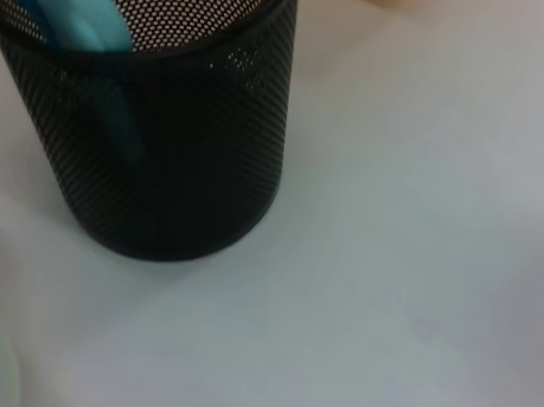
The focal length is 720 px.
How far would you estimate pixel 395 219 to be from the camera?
252 millimetres

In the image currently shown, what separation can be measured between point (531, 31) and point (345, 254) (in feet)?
0.416

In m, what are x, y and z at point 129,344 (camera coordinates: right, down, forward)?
(-0.045, 0.045, 0.225)

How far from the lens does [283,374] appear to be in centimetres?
22.3

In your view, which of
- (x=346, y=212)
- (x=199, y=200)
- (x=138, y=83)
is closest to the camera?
(x=138, y=83)

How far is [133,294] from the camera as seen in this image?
234 millimetres

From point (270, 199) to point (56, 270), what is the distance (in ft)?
0.250

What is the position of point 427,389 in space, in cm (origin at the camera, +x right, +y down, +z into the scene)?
(4.7, 5.7, 22.3)

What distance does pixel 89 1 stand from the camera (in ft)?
0.476

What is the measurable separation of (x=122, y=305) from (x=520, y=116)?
16.1 cm

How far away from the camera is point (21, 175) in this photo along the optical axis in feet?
0.834

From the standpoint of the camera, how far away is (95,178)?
200mm

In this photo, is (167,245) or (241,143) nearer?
(241,143)

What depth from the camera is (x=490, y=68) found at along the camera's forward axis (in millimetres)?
287

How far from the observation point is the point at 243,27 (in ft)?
0.512

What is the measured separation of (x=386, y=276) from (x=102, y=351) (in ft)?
0.312

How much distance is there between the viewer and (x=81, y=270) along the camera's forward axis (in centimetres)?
23.7

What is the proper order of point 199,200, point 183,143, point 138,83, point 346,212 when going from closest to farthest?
point 138,83, point 183,143, point 199,200, point 346,212

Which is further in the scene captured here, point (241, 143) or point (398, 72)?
point (398, 72)

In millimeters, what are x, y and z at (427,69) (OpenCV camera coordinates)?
(60, -52, 285)

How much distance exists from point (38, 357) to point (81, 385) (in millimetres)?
17

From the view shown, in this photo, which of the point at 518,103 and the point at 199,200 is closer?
the point at 199,200

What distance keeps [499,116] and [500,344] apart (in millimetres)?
89
